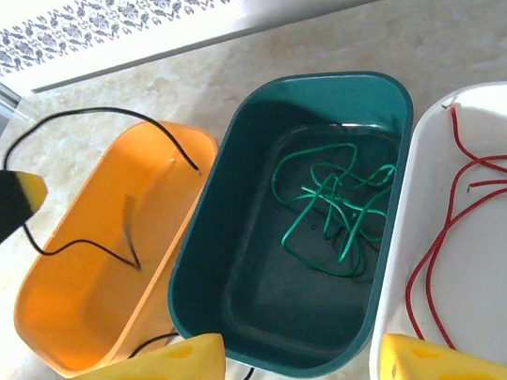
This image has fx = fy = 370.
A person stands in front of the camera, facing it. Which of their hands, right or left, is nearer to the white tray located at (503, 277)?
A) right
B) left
B
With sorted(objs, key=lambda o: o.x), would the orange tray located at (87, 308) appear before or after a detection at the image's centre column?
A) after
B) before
B
